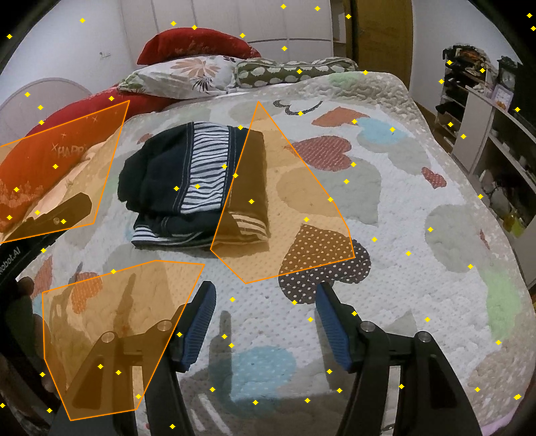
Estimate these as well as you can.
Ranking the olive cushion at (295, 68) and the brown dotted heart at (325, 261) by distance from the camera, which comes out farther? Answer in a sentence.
The farther one is the olive cushion.
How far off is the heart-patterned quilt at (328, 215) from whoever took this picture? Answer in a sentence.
It's roughly 190 millimetres from the lens.
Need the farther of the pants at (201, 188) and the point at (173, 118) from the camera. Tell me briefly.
The point at (173, 118), by depth.
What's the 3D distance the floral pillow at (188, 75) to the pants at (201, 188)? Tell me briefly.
approx 616 millimetres
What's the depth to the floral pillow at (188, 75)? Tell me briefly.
Around 509 millimetres.
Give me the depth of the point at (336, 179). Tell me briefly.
About 221 millimetres from the camera.
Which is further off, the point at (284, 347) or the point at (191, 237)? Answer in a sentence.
The point at (191, 237) is further.
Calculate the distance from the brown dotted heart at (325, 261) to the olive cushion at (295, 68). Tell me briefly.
651 millimetres or so.
